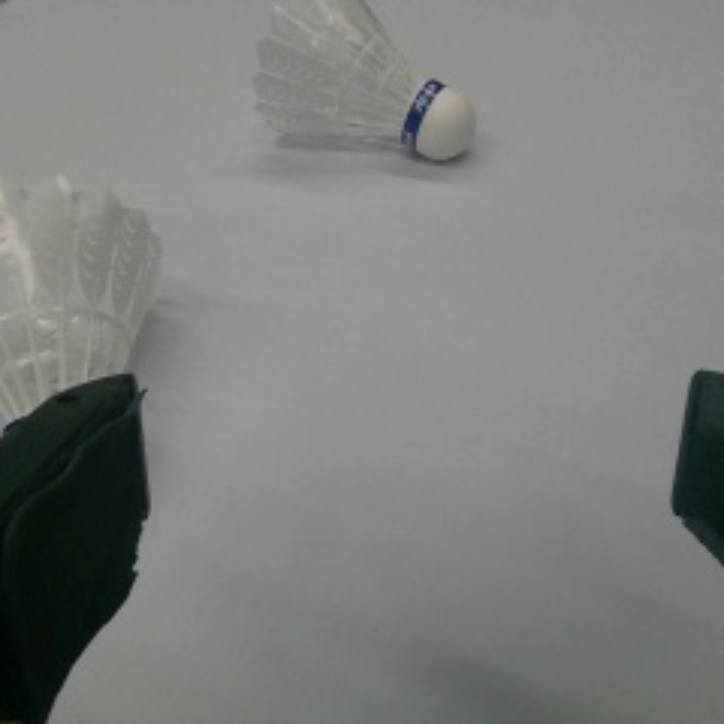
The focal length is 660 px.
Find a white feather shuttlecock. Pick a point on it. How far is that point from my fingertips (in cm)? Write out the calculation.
Where the fingertips would meet: at (406, 399), depth ≈ 11.2 cm
White feather shuttlecock: at (339, 88), depth ≈ 24.1 cm
Forward = object depth - fingertip depth = 24.1 - 11.2 = 12.9 cm
Right of the fingertips ≈ -1.5 cm
Down from the fingertips ≈ -10.7 cm
Distance = sqrt(forward^2 + right^2 + down^2) = sqrt(12.9^2 + (-1.5)^2 + (-10.7)^2) = 16.8 cm
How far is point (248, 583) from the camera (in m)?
0.148
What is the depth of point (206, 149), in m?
0.276
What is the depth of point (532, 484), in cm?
15.8
